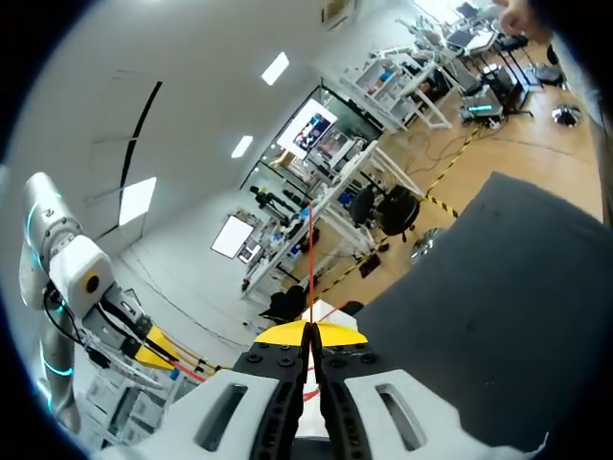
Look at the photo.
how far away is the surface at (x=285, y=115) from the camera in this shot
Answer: 17 feet.
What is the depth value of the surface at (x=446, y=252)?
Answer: 1 foot.
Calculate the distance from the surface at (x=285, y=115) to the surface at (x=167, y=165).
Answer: 13 feet.
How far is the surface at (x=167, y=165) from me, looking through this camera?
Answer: 7 feet.
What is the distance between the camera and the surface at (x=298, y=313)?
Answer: 6 feet.
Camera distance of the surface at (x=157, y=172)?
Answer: 7 feet.
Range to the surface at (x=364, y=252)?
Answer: 7 feet.
